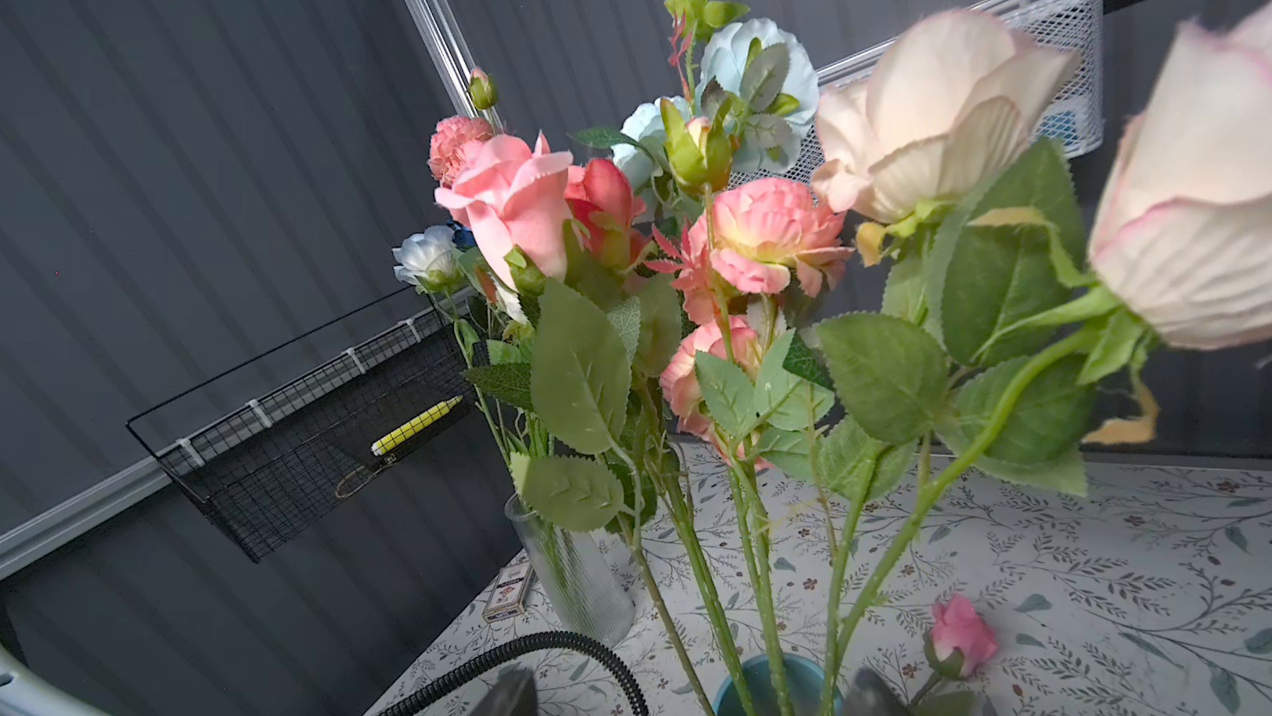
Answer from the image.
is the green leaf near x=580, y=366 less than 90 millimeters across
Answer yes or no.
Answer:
yes
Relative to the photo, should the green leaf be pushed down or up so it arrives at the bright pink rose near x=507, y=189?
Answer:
up
